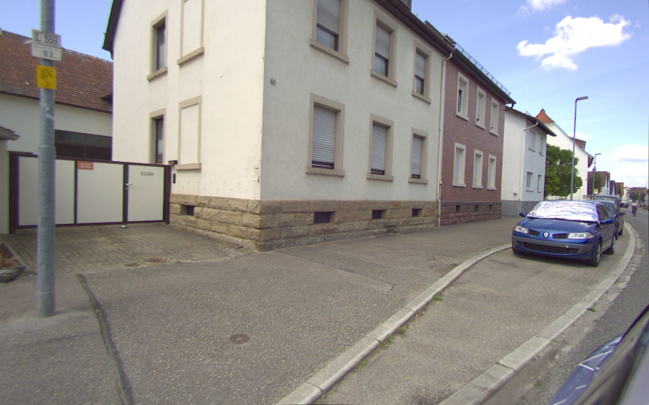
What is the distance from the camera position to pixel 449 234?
11.0 meters

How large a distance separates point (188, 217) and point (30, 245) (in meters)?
3.35

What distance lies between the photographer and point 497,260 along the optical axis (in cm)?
768

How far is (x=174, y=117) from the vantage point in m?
9.84

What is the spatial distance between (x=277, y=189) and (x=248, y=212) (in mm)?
797

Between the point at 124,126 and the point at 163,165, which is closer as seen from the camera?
the point at 163,165

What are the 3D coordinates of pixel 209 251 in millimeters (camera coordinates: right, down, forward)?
(-2321, 1060, 7027)

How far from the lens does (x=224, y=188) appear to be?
800 centimetres

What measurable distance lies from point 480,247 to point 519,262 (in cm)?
128

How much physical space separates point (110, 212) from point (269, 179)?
4.81 meters

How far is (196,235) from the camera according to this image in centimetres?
838

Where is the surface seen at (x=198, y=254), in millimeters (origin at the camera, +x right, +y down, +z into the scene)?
(-2428, 1075, 6679)

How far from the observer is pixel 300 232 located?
25.8 feet

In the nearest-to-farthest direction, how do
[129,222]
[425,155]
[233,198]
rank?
[233,198] < [129,222] < [425,155]

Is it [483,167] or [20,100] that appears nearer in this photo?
[483,167]

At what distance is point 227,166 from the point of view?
7.93 metres

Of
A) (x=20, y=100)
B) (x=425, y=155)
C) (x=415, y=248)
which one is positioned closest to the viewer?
(x=415, y=248)

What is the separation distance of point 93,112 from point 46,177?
17.5m

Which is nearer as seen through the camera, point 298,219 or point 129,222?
point 298,219

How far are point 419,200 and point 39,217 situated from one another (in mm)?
11059

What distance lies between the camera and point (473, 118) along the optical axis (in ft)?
52.5

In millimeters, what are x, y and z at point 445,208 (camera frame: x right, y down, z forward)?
(5135, 386, 13809)

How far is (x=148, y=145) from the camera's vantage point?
438 inches
